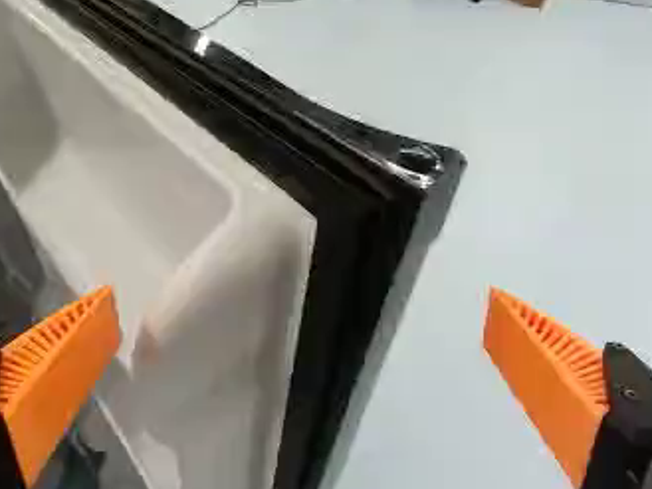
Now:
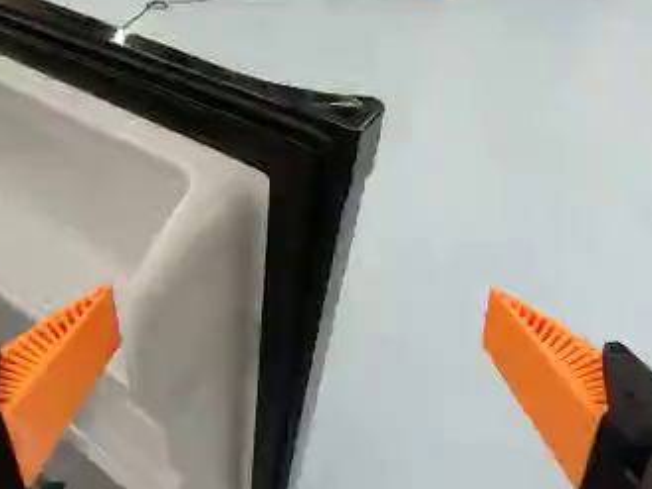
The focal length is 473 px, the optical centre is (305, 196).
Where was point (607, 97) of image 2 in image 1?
out of view
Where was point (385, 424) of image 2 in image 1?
[432, 448]
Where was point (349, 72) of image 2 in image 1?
[431, 84]
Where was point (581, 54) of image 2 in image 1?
out of view
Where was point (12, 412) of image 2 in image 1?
on the gripper
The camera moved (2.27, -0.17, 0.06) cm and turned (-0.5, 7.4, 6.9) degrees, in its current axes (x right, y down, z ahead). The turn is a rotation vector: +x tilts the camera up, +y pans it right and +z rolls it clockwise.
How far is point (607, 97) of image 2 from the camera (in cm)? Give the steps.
Same point in image 1: out of view, so can't triangulate
Depth ~ 233.2 cm
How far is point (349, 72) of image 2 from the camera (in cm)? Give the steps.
Same point in image 1: (431, 84)
Lens distortion: small
Corrected for the turn = (431, 84) rotated by (0.5, -7.4, -6.9) degrees = (354, 72)
Parallax in x = 354 - 349 = 5 px, too small to triangulate
Depth ~ 225.4 cm
